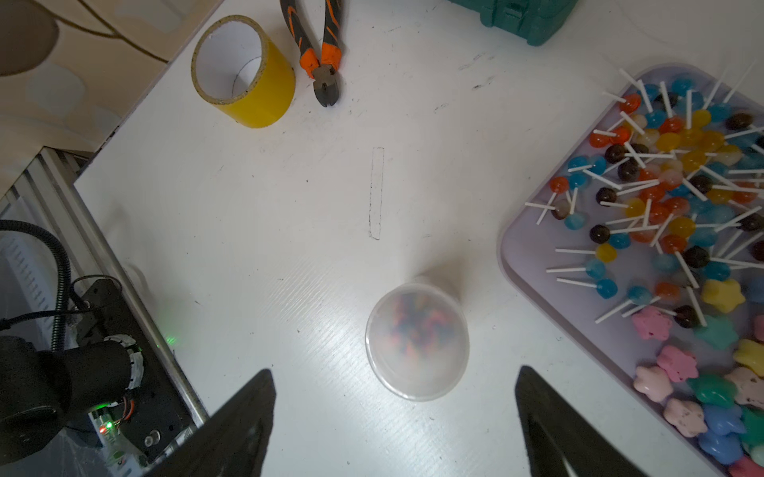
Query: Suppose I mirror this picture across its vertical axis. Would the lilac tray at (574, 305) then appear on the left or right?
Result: Left.
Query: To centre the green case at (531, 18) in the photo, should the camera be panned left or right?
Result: Right.
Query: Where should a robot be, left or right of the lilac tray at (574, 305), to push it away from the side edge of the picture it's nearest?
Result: Right.
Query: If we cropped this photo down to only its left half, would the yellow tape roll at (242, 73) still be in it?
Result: Yes.
